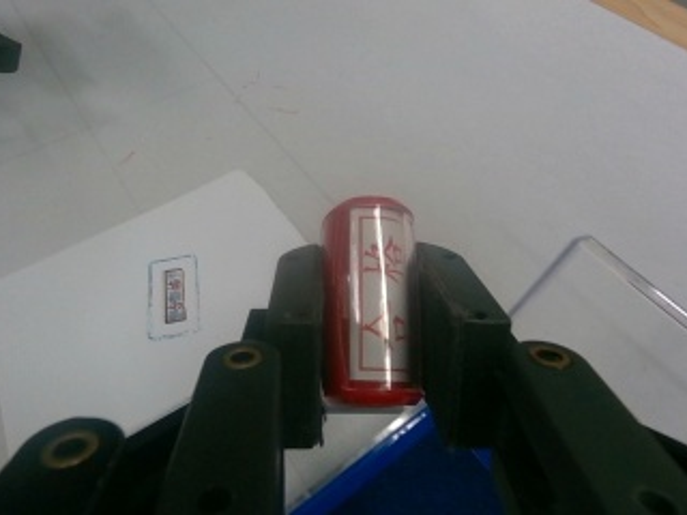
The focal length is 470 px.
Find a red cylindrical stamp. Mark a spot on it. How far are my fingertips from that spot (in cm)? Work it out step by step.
Where the fingertips would meet: at (362, 284), depth ≈ 11.2 cm
Red cylindrical stamp: at (368, 299), depth ≈ 9.2 cm
Forward = object depth - fingertip depth = 9.2 - 11.2 = -2.0 cm
Right of the fingertips ≈ 0.0 cm
Down from the fingertips ≈ 0.2 cm
Straight-line distance = sqrt(forward^2 + right^2 + down^2) = sqrt((-2.0)^2 + 0.0^2 + 0.2^2) = 2.0 cm
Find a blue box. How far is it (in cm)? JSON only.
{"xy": [387, 473], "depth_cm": 17.0}
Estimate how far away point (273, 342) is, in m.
0.076
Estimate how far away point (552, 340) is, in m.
0.215
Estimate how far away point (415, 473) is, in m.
0.171
